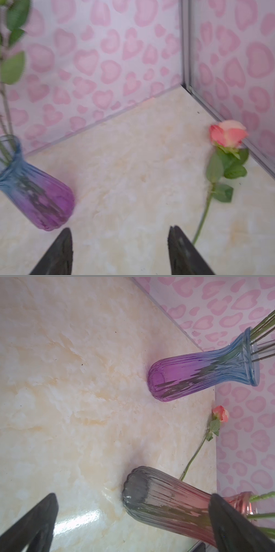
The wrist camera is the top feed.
Q1. What distance is the loose rose @ (x=228, y=135) from the camera at?
a: 25.4 cm b: 40.8 cm
A1. b

Q2. Determine the left-right offset of the loose rose @ (x=228, y=135) from the fingertips.
a: right by 24.7 cm b: left by 24.7 cm
A2. a

